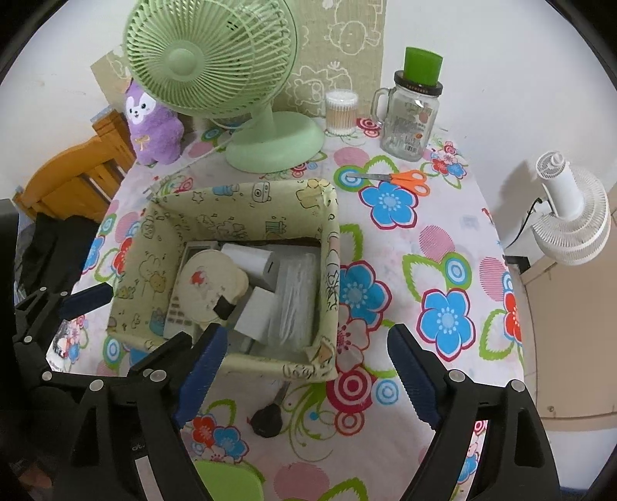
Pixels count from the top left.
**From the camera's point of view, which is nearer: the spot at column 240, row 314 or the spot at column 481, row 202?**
Closer: the spot at column 240, row 314

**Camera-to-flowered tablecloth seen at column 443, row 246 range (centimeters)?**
Around 27.3 cm.

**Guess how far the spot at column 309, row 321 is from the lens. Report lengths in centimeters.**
Around 19.3 cm.

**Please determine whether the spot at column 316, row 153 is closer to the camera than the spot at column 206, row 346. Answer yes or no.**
no

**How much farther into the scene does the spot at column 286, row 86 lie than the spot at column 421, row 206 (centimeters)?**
Approximately 5.9 cm.

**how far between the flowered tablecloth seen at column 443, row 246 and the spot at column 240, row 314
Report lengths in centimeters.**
I get 25.6 cm.

